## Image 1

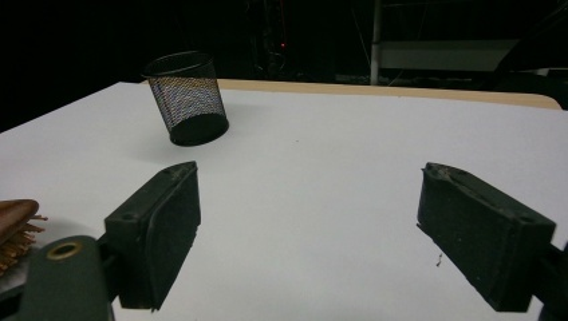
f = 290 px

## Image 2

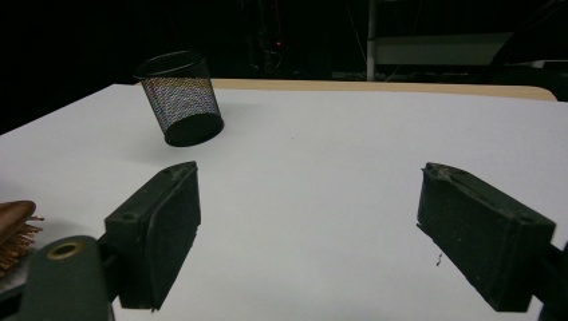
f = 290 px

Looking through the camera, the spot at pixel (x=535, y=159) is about 10 in away.
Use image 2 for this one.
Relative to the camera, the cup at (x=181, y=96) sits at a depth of 13 in.
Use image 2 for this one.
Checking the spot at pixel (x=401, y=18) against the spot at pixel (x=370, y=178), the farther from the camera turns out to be the spot at pixel (x=401, y=18).
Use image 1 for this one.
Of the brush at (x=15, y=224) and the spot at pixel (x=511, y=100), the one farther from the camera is the spot at pixel (x=511, y=100).
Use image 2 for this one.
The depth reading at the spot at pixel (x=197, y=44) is 62 in.
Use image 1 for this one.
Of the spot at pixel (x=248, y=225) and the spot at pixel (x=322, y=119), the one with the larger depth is the spot at pixel (x=322, y=119).
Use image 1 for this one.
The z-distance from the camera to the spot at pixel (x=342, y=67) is 81 in.
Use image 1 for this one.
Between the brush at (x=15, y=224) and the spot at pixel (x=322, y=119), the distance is 13 in.
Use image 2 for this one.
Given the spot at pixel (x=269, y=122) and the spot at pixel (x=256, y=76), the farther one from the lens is the spot at pixel (x=256, y=76).
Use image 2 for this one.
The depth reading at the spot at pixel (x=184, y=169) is 3 in.
